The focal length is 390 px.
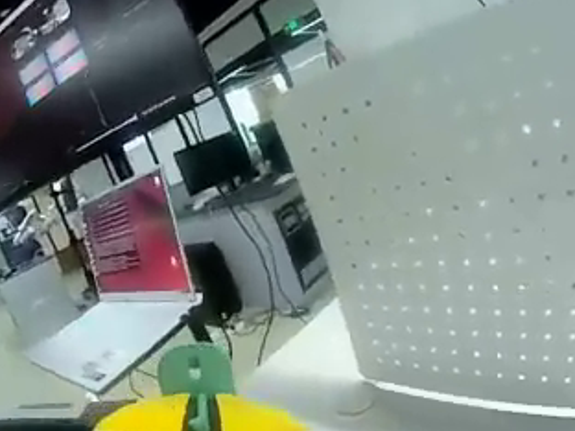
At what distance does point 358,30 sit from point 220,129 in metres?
2.903

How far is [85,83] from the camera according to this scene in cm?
56.3

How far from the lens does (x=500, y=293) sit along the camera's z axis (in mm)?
310

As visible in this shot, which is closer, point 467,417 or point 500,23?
point 500,23

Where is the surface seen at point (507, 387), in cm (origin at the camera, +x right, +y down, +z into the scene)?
(23.9, 17.2, 33.0)

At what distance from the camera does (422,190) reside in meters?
0.329

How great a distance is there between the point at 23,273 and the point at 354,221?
13.684 feet

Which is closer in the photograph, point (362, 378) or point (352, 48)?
point (362, 378)

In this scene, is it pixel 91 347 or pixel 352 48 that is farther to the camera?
pixel 352 48

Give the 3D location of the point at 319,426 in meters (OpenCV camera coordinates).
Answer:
(0.052, 0.256, 0.430)

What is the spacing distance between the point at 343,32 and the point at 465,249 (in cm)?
276.9

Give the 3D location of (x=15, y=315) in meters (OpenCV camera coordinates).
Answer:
(-2.794, 1.098, 3.275)

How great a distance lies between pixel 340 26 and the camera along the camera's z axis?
2.692 meters

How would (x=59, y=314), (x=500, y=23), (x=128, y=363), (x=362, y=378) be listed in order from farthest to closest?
(x=59, y=314) → (x=128, y=363) → (x=362, y=378) → (x=500, y=23)

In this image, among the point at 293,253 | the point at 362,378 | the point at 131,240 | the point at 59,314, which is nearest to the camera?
the point at 362,378

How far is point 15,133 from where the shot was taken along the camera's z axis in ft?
2.008

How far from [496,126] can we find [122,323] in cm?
69.4

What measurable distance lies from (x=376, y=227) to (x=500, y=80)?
0.185 metres

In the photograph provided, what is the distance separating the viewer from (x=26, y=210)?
4.223 m

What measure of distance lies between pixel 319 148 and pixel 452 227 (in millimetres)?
149

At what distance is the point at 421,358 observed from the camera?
40.0 centimetres

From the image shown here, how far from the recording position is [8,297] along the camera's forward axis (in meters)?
3.251

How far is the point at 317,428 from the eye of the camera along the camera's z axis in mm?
427
